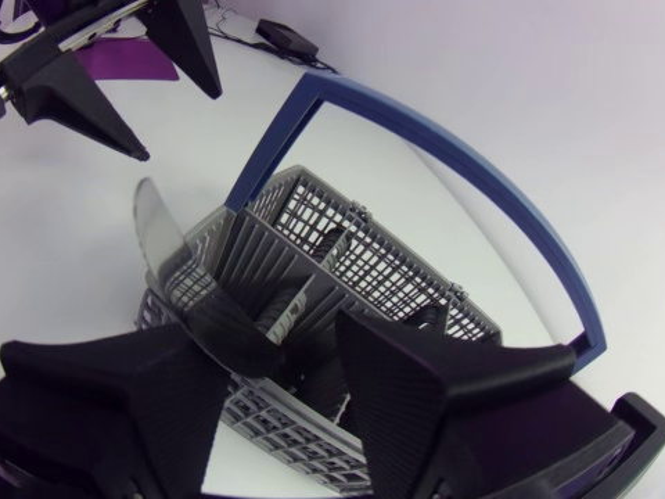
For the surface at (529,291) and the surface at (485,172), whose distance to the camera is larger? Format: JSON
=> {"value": "surface at (529,291)"}
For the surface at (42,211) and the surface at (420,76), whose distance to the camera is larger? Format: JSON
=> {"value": "surface at (420,76)"}
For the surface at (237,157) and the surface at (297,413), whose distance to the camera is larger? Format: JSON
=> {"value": "surface at (237,157)"}
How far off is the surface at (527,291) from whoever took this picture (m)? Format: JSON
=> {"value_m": 0.615}
